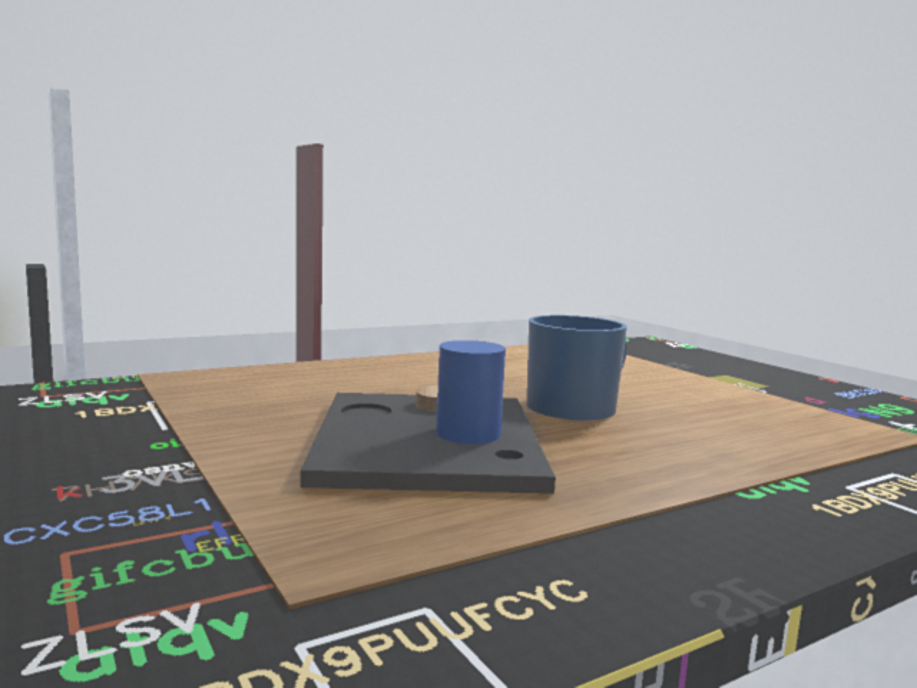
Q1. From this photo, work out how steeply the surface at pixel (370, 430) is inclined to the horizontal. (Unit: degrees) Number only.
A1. 0

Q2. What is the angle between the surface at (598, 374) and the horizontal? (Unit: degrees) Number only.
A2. 88

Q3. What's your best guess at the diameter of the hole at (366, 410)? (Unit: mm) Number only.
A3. 38

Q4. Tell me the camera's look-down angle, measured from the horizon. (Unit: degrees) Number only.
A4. 11

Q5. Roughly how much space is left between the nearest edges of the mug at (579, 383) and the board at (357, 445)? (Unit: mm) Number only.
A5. 12

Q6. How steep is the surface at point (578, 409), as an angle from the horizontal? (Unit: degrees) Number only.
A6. 88

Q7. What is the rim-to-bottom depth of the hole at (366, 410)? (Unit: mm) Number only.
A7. 4

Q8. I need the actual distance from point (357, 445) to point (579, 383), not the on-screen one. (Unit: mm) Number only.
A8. 197

